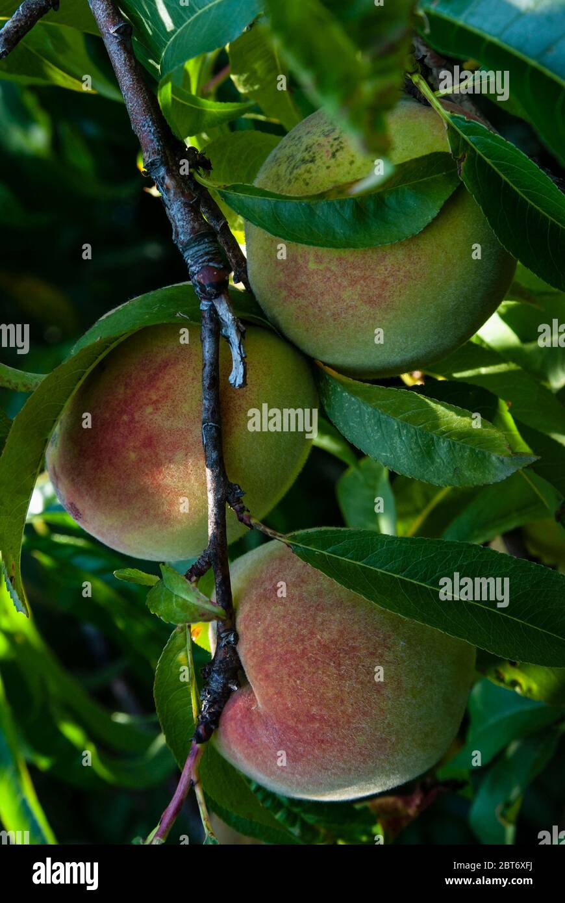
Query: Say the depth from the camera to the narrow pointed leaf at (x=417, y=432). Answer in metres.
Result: ~0.370 metres
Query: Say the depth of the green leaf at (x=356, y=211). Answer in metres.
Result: ~0.356 metres
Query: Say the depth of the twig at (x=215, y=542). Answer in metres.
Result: ~0.357 metres
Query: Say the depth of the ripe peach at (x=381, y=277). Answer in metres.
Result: ~0.365 metres
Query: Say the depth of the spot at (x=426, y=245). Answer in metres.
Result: ~0.361 metres
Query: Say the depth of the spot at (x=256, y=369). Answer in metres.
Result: ~0.382 metres
